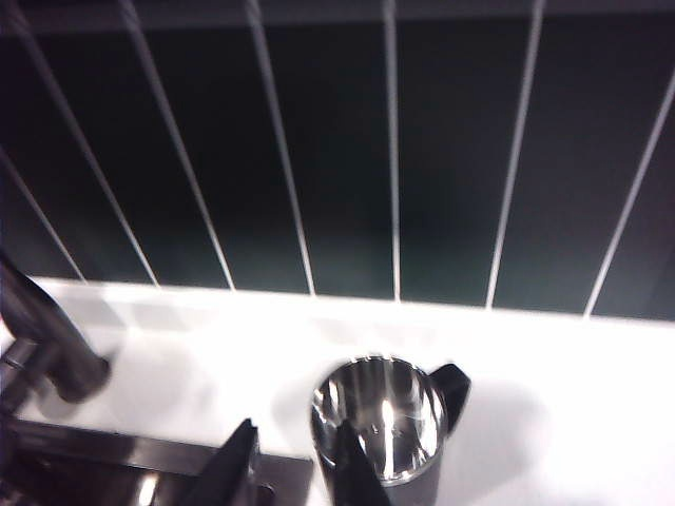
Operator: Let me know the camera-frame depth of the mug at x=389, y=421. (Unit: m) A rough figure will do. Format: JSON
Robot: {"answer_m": 0.32}
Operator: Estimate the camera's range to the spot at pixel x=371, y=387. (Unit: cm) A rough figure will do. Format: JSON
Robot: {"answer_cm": 33}
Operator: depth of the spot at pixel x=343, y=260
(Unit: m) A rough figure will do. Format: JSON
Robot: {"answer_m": 0.39}
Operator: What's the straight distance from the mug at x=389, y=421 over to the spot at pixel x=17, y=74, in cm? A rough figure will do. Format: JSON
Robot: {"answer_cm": 34}
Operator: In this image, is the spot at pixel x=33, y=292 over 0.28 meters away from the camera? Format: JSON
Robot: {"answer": true}
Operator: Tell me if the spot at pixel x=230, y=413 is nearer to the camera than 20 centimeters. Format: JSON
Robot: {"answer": false}
